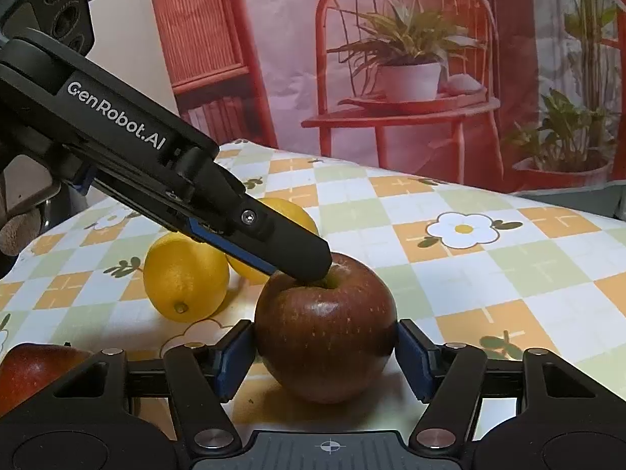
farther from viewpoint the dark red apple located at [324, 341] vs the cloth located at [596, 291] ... cloth
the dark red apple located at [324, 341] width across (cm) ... 5.2
